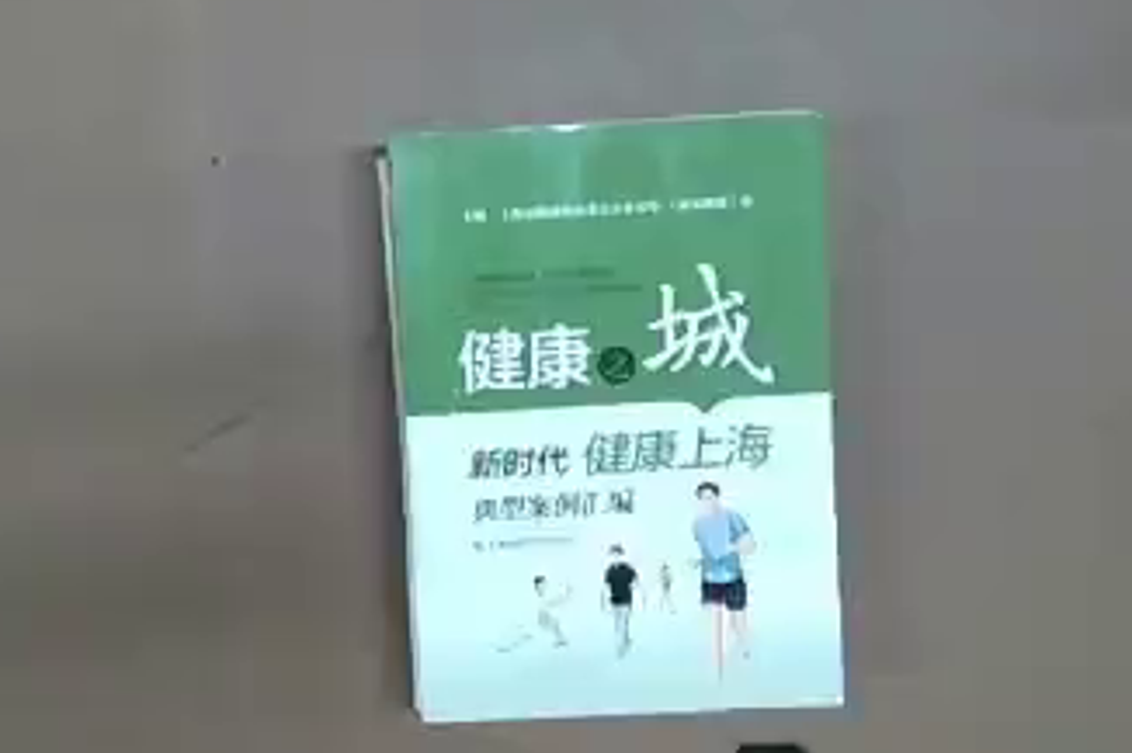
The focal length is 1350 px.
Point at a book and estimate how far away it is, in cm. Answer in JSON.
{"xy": [609, 286], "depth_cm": 53.8}
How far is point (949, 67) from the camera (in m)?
0.576
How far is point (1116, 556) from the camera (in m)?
0.589
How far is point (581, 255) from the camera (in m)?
0.537
